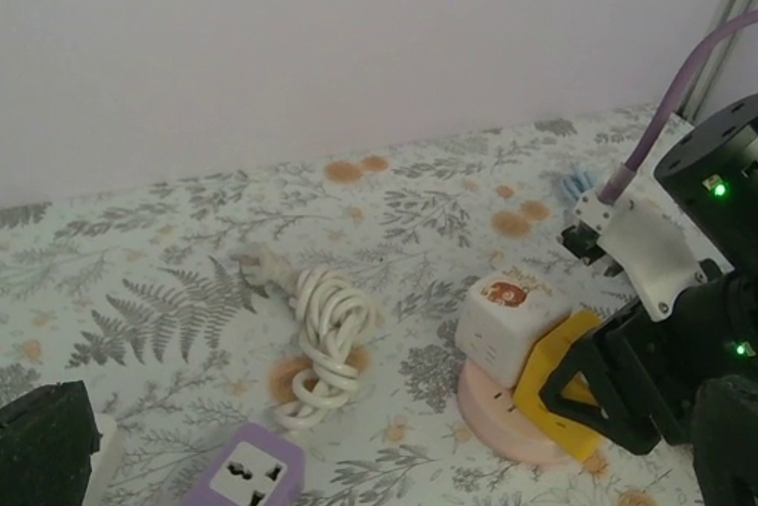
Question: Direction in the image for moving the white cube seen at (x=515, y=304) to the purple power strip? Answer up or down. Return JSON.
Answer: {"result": "down"}

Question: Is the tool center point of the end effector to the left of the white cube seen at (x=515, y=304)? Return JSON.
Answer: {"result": true}

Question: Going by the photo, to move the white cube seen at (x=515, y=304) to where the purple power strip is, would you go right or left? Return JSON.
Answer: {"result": "left"}

